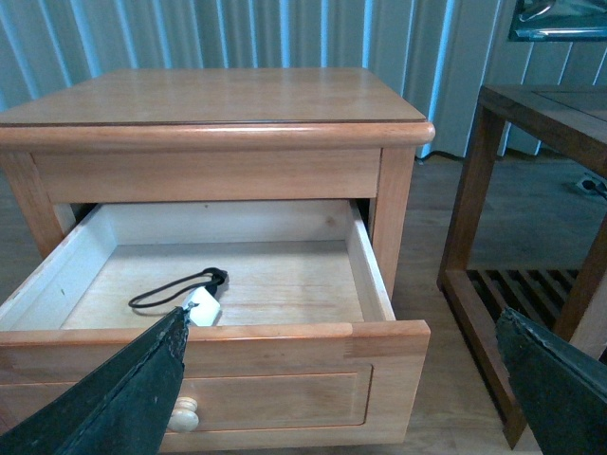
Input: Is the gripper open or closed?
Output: The gripper is open, with its two fingers spread wide apart.
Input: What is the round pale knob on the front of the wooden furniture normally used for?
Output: It is used for pulling the drawer open and pushing it closed.
Input: From where the camera sits, does point (36, 93) lie nearer than the spot at (202, 306)? Return JSON.
Output: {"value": false}
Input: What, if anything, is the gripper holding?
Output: The gripper isn't holding anything.
